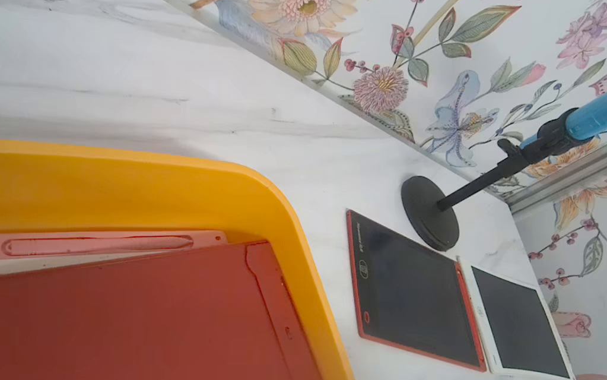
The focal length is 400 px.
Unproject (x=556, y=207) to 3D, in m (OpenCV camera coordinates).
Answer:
(0.520, 0.037, 0.858)

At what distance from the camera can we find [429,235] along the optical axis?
55.5 cm

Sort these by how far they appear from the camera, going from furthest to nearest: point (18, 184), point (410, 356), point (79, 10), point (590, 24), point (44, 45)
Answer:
point (590, 24)
point (410, 356)
point (79, 10)
point (44, 45)
point (18, 184)

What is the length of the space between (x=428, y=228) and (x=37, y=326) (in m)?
0.476

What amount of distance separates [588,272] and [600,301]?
2.09 inches

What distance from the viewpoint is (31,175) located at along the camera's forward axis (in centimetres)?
20.1

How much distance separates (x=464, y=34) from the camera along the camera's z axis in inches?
22.65

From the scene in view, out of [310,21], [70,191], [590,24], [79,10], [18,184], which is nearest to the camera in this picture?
[18,184]

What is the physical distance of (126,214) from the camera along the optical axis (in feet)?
0.854

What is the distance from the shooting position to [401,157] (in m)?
0.631

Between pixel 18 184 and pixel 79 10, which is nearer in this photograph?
pixel 18 184

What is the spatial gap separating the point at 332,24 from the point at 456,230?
1.079ft

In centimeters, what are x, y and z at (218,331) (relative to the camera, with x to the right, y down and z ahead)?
(-5.5, 8.4, 24.4)

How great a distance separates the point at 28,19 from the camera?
0.319 metres

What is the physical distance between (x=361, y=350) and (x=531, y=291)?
470 mm

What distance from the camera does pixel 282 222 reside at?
29.2 cm

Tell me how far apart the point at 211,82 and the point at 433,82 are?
1.199 feet

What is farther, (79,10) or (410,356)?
(410,356)

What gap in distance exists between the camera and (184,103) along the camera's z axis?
38.5 cm

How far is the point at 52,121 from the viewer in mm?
290

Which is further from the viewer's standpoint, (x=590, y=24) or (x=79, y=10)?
(x=590, y=24)

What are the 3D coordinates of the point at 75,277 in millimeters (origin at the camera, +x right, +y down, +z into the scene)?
(-130, 47, 218)

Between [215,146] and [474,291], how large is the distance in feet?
1.380
